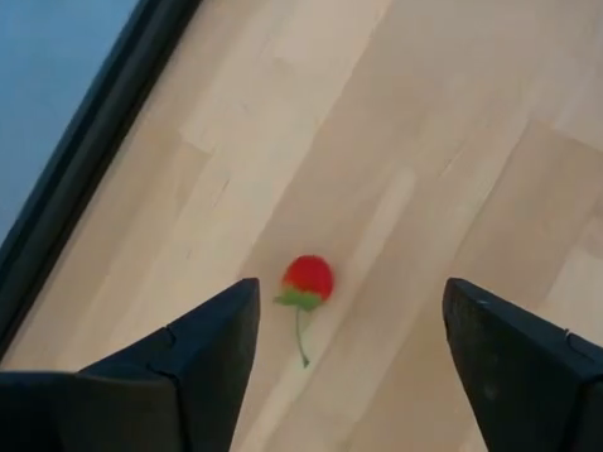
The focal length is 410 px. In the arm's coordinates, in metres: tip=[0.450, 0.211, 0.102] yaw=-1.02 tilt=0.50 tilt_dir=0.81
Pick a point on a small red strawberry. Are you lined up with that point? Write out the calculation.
Small red strawberry: at (308, 280)
Spot straight below the gripper: (365, 292)
Gap right in the image ≈ -0.027 m
Gap up in the image ≈ 0.005 m
Image right, in the arm's axes = (cos(yaw), sin(yaw)) = (cos(-1.02), sin(-1.02)) = (0.523, -0.852)
Image up, in the arm's axes = (-sin(yaw), cos(yaw)) = (0.852, 0.523)
Move = gap right * image right + gap up * image up = -0.027 * (0.523, -0.852) + 0.005 * (0.852, 0.523) = (-0.010, 0.026) m
New position = tip + move = (0.450, 0.211) + (-0.010, 0.026) = (0.440, 0.237) m
Distance to move = sqrt((-0.010)^2 + 0.026^2) = 0.028 m
Lined up (within 0.02 m)? 0.028 >= 0.02, so no
